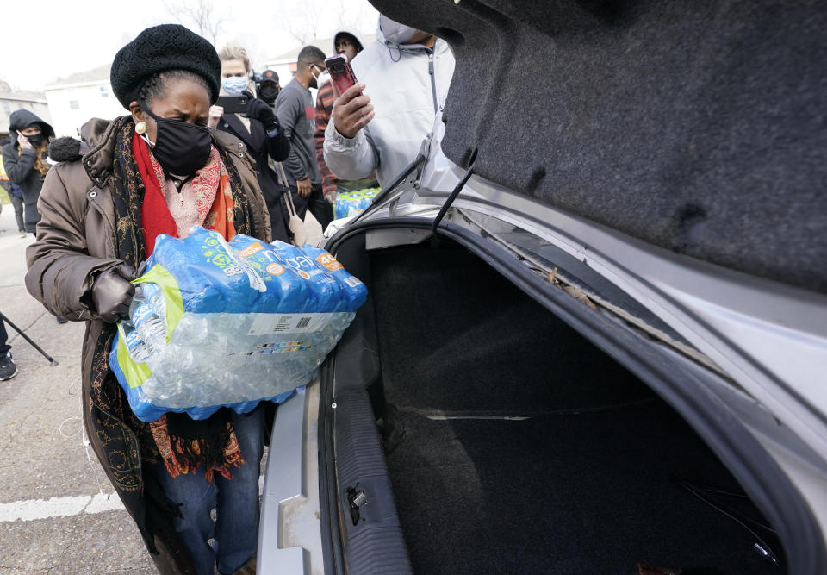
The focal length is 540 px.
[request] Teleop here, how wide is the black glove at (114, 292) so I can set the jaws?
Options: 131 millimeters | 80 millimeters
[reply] 80 millimeters
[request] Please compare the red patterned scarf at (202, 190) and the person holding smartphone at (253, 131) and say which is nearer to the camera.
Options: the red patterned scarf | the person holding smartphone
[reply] the red patterned scarf
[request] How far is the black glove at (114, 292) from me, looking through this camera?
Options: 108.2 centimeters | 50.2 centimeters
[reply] 108.2 centimeters
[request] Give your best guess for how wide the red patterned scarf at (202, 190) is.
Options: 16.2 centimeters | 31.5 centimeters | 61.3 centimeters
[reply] 31.5 centimeters
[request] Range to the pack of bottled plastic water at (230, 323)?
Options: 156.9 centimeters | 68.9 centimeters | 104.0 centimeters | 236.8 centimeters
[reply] 104.0 centimeters
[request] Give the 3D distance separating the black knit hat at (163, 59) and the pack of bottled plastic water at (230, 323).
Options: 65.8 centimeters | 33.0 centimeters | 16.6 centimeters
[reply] 65.8 centimeters
